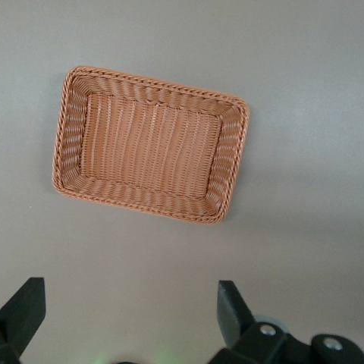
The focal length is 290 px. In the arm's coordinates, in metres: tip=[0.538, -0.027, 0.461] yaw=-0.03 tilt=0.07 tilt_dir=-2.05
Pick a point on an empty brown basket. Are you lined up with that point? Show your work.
Empty brown basket: at (151, 82)
Going straight down, the gripper lands at: (151, 182)
Offset right in the picture ≈ 0.003 m
Offset up in the picture ≈ 0.191 m
Picture right, in the arm's axes = (cos(yaw), sin(yaw)) = (cos(-0.03), sin(-0.03)) = (1.000, -0.030)
Picture up, in the arm's axes = (-sin(yaw), cos(yaw)) = (0.030, 1.000)
Move = offset right × picture right + offset up × picture up = 0.003 × (1.000, -0.030) + 0.191 × (0.030, 1.000) = (0.009, 0.191) m
Goal = tip + move = (0.538, -0.027) + (0.009, 0.191) = (0.547, 0.164) m
Length of the move = √(0.009² + 0.191²) = 0.191 m
Lined up (within 0.02 m)? 0.191 ≥ 0.02, so no
